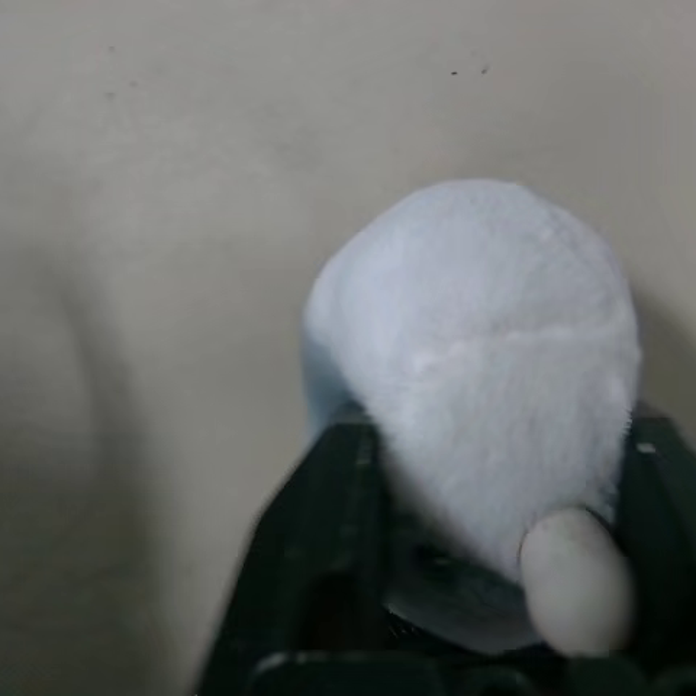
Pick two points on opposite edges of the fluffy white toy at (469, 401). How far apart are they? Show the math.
Real size ~ 6.9 cm
Edges: (461, 645), (477, 179)
Size in the image = sqrt((477 - 461)**2 + (645 - 179)**2) = 466 px
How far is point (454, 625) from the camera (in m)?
0.081
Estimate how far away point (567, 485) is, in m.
0.071
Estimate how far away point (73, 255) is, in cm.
15.6
